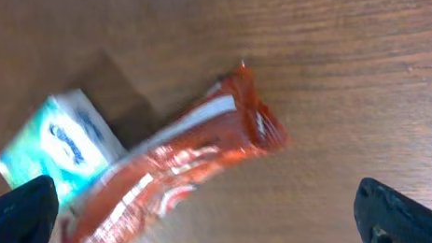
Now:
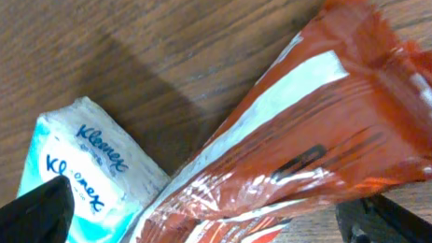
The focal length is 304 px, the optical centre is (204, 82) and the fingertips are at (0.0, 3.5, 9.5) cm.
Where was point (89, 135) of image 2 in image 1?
[83, 115]
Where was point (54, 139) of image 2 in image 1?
[59, 113]
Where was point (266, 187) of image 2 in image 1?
[190, 154]
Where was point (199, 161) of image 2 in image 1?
[154, 139]
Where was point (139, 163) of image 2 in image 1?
[110, 137]
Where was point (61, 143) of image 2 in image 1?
[63, 116]
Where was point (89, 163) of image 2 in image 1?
[81, 131]
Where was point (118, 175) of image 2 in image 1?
[98, 142]
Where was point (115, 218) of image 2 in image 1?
[88, 169]
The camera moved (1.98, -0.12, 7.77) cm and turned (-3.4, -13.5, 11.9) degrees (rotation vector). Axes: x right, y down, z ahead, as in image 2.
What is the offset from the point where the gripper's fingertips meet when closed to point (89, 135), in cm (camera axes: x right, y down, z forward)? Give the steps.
In image 1: (83, 115)
Lens distortion: small
Without the rotation = (83, 115) rotated by (3.4, 13.5, -11.9) degrees = (167, 111)
Parallax in x = 167 − 89 = 78 px
Pixels from centre = 167 − 204 = -37 px
Depth = (focal length × move right − pixels from centre × move ahead) ÷ parallax = (304 × 1.98 − (-37) × 7.77) ÷ 78 = (601.92 − (-287.49)) ÷ 78 = 889.41 ÷ 78 = 11.4 cm
Right of the camera = (x − centre x) × depth ÷ focal length = (89 − 204) × 11.4 ÷ 304 = -4.3 cm
Down from the camera = (y − centre y) × depth ÷ focal length = (135 − 82) × 11.4 ÷ 304 = 2.0 cm
Offset = (right, down, depth) − fingertips = (-4.3, 2.0, 11.4) − (0.0, 3.5, 9.5) = (-4.3, -1.5, 1.9) cm
Between the fingers? no
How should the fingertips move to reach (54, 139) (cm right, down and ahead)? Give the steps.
In image 1: (59, 113)
Lens distortion: small
Without the rotation = (59, 113) rotated by (3.4, 13.5, -11.9) degrees = (146, 113)
Parallax in x = 146 − 54 = 92 px
Pixels from centre = 146 − 204 = -58 px
Depth = (focal length × move right − pixels from centre × move ahead) ÷ parallax = (304 × 1.98 − (-58) × 7.77) ÷ 92 = (601.92 − (-450.66)) ÷ 92 = 1052.58 ÷ 92 = 11.4 cm
Right of the camera = (x − centre x) × depth ÷ focal length = (54 − 204) × 11.4 ÷ 304 = -5.6 cm
Down from the camera = (y − centre y) × depth ÷ focal length = (139 − 82) × 11.4 ÷ 304 = 2.1 cm
Offset = (right, down, depth) − fingertips = (-5.6, 2.1, 11.4) − (0.0, 3.5, 9.5) = (-5.6, -1.4, 1.9) cm
Between the fingers? no
